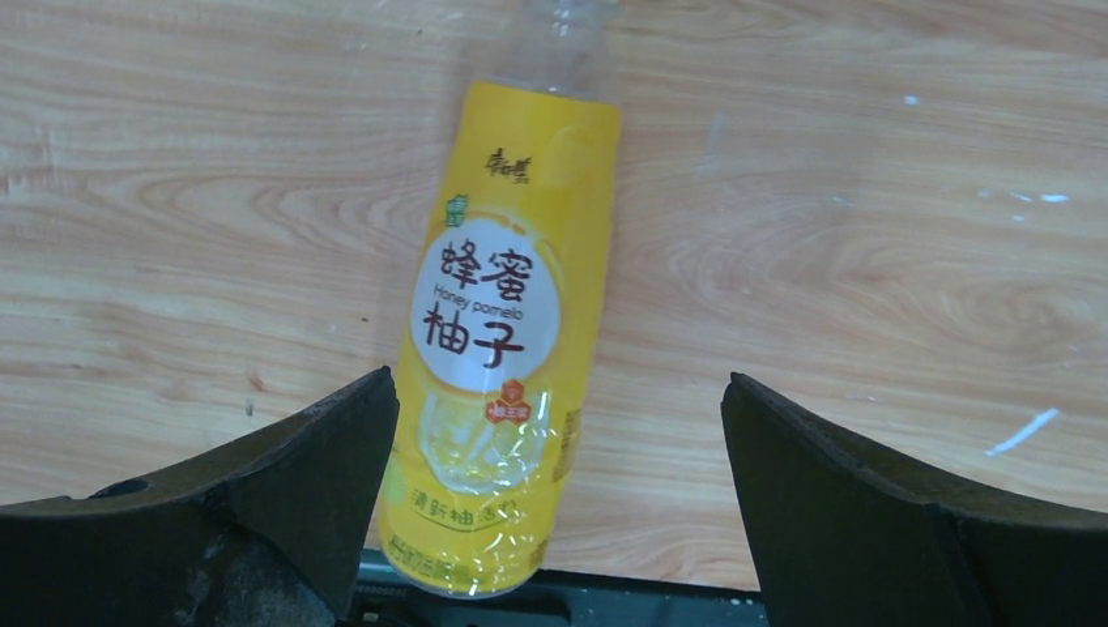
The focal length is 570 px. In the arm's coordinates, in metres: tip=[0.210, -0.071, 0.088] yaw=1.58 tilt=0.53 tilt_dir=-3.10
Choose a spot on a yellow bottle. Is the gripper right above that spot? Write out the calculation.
Yellow bottle: pixel (498, 345)
Where the gripper would land: (560, 345)
Offset right in the picture ≈ -0.019 m
Offset up in the picture ≈ 0.001 m
Picture right, in the arm's axes = (cos(yaw), sin(yaw)) = (cos(1.58), sin(1.58)) = (-0.009, 1.000)
Picture up, in the arm's axes = (-sin(yaw), cos(yaw)) = (-1.000, -0.009)
Move = offset right × picture right + offset up × picture up = -0.019 × (-0.009, 1.000) + 0.001 × (-1.000, -0.009) = (-0.001, -0.019) m
New position = tip + move = (0.210, -0.071) + (-0.001, -0.019) = (0.209, -0.090) m
Length of the move = √((-0.001)² + (-0.019)²) = 0.019 m
Lined up (within 0.02 m)? 0.019 < 0.02, so yes
